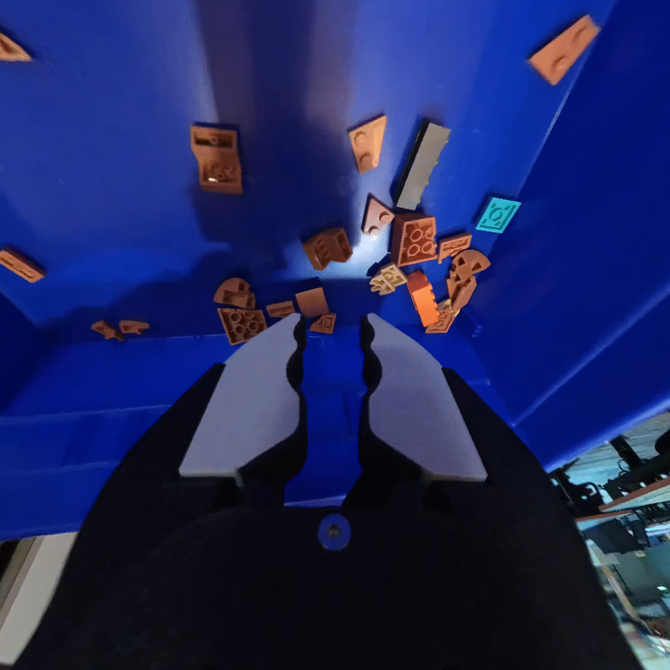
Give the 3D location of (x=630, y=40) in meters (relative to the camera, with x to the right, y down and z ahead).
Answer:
(0.096, -0.096, 0.092)

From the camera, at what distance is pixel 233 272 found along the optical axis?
0.152 metres

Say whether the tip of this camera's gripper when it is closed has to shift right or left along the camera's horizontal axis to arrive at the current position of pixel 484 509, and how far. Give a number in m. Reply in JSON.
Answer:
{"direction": "right", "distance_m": 0.031}

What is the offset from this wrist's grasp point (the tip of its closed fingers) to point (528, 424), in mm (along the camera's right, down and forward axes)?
(102, 55, 4)

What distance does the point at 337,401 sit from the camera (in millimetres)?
161

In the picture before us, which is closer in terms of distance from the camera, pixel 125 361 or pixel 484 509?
pixel 484 509

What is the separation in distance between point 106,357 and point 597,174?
255mm

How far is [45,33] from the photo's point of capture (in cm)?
8.5

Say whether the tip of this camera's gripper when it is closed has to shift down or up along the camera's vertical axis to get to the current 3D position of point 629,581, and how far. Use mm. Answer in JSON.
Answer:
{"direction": "down", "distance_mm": 3930}

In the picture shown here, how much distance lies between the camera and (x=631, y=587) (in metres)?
4.443

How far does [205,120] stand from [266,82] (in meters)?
0.026

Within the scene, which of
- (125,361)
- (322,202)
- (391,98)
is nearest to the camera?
(391,98)

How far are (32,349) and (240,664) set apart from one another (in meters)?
0.204

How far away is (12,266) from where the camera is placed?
0.428 ft

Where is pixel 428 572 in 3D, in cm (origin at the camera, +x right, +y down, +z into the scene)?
(1.5, 3.8, 4.5)

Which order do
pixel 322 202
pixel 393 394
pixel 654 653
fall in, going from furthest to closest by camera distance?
1. pixel 654 653
2. pixel 322 202
3. pixel 393 394

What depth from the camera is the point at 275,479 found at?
7.1cm

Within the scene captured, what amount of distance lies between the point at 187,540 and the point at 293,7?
0.143 meters

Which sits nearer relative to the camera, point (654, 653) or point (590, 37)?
point (590, 37)

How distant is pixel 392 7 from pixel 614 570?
744.4 centimetres

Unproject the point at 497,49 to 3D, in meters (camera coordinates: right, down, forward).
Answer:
(0.058, -0.101, 0.100)

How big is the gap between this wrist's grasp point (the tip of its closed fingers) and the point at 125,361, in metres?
0.130

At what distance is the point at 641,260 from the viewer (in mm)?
95

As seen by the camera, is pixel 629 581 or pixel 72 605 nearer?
pixel 72 605

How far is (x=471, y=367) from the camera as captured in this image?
17.9cm

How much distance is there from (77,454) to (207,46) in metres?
0.179

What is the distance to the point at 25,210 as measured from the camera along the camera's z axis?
0.390ft
